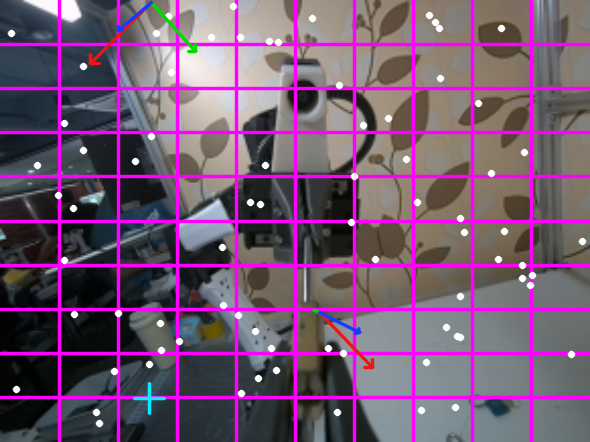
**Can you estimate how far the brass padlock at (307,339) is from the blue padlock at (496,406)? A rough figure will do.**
55 cm

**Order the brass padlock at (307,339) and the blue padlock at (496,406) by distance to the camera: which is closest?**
the brass padlock

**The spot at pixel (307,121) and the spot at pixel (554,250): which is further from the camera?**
the spot at pixel (554,250)

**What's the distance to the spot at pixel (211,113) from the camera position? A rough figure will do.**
70 cm

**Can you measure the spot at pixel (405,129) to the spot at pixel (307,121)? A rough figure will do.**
57 cm

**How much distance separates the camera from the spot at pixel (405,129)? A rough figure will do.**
65 cm

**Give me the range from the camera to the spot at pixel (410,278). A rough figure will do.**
78 cm

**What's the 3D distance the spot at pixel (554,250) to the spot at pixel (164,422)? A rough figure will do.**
114 cm

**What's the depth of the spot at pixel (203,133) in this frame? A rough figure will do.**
72 cm

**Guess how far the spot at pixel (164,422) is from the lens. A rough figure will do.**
64 cm

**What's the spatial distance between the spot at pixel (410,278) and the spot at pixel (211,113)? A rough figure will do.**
76 cm

